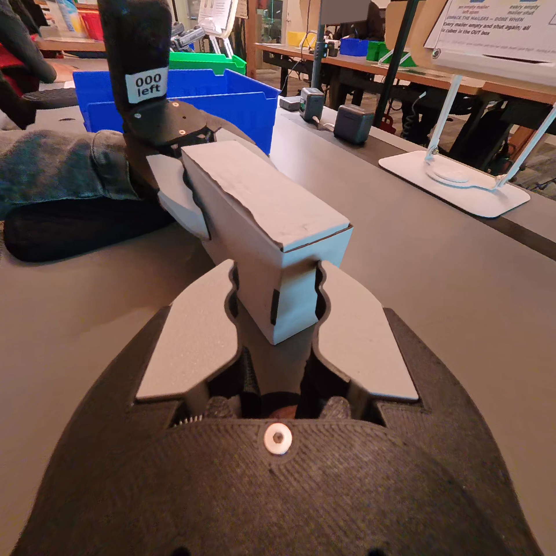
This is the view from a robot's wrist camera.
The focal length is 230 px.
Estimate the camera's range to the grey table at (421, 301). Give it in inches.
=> ~9.4 inches
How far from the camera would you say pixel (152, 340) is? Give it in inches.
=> ~3.0 inches
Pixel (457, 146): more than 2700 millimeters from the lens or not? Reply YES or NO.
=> NO
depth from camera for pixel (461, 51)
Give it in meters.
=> ~0.334 meters
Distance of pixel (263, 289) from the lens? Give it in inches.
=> ~6.3 inches
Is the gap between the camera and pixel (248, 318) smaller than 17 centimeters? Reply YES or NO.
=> NO
